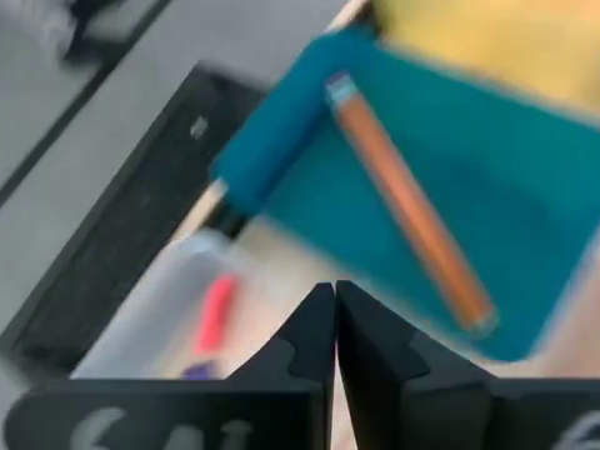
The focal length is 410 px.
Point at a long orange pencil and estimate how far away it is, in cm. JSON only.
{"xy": [433, 243], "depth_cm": 23.9}
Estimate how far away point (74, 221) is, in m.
1.358
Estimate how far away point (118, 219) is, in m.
0.635
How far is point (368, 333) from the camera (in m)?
0.074
